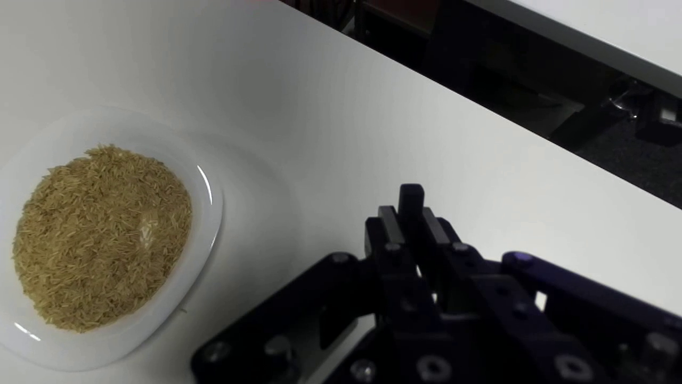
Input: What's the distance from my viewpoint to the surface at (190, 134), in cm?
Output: around 37.2 centimetres
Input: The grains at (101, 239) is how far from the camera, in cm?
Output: around 33.3 centimetres
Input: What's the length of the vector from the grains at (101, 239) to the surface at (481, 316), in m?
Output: around 0.346 metres
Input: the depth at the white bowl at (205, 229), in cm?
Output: around 32.3 centimetres
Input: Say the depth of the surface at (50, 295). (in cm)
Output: around 30.5 centimetres
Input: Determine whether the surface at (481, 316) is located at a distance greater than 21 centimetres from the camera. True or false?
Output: false
